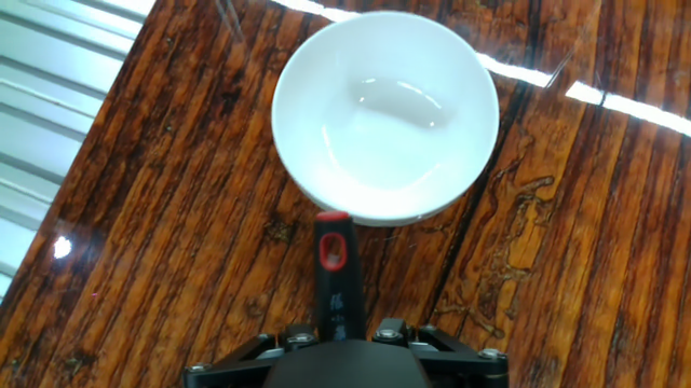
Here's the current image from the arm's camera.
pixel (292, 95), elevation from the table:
2 inches.
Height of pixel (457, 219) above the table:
0 inches.
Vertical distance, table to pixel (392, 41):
2 inches.
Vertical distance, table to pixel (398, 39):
2 inches.
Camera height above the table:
15 inches.
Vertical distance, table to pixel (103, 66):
0 inches.
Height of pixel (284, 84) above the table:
3 inches.
